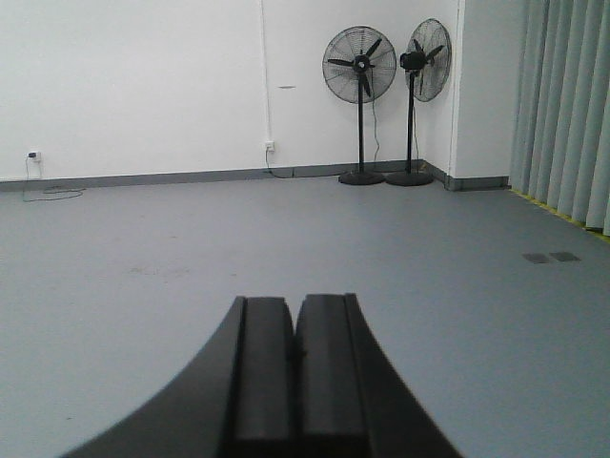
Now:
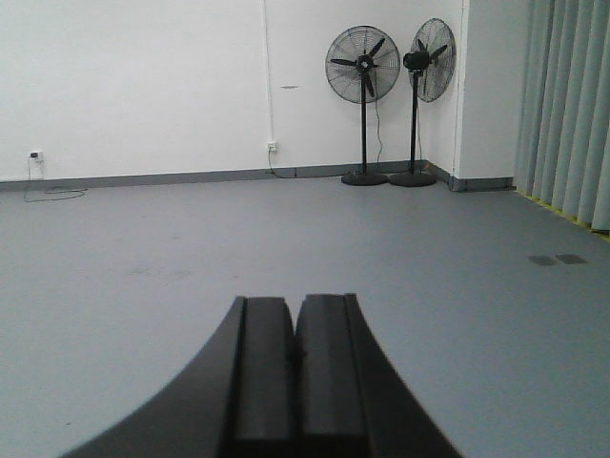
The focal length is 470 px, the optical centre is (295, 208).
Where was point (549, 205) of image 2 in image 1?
[544, 204]
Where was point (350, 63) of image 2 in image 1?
[347, 63]
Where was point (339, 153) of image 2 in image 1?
[336, 152]
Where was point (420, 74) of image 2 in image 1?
[417, 74]
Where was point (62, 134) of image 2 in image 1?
[60, 133]
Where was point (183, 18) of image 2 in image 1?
[181, 18]
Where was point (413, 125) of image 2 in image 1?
[409, 125]
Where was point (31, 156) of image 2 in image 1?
[30, 155]
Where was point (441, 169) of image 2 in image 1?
[438, 168]
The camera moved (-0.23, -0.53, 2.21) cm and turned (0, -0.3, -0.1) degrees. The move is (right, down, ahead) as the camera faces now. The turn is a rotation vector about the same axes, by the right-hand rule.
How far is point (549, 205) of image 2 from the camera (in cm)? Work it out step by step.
Match in image 1: (544, 204)
Lens distortion: small
With the camera's turn undone = (544, 204) rotated by (0, 0.3, 0.1) degrees = (547, 204)
Disparity in x = 547 - 549 = -2 px, too small to triangulate
Depth by eye ≈ 308.2 cm
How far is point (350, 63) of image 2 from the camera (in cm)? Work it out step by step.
Match in image 1: (347, 63)
Lens distortion: small
With the camera's turn undone = (347, 63) rotated by (0, 0.3, 0.1) degrees = (350, 63)
Disparity in x = 350 - 350 = 0 px, too small to triangulate
Depth by eye ≈ 389.2 cm
